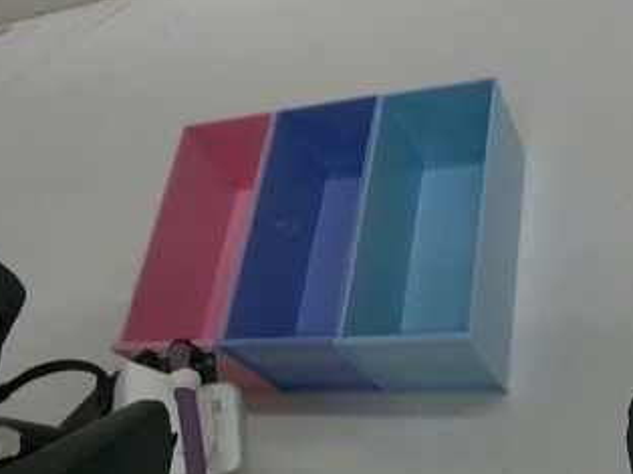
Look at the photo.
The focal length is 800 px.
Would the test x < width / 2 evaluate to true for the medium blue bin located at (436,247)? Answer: No
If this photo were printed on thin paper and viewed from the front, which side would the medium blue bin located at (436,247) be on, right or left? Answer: Right
